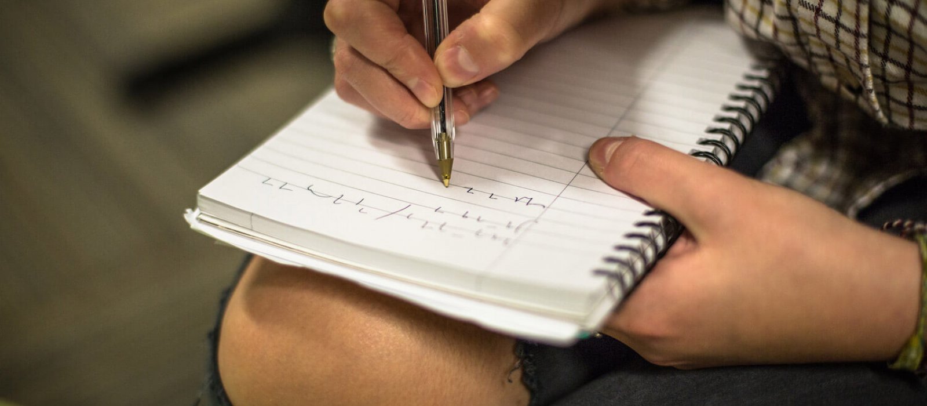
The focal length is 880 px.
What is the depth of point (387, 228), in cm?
29.4
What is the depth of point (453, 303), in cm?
27.3
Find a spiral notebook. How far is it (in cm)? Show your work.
Position in the image: (502, 180)
Endpoints: (200, 231), (770, 97)
Apparent size = √((770 − 200)² + (231 − 97)²) = 586 px
Real size ≈ 21.3 cm
Depth = focal length × real size ÷ apparent size = 880 × 21.3 ÷ 586 = 32.0 cm
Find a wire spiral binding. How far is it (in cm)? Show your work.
Position in the image: (719, 154)
Endpoints: (610, 291), (772, 63)
Apparent size = √((772 − 610)² + (291 − 63)²) = 280 px
Real size ≈ 10.3 cm
Depth = focal length × real size ÷ apparent size = 880 × 10.3 ÷ 280 = 32.4 cm
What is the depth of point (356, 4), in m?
0.328
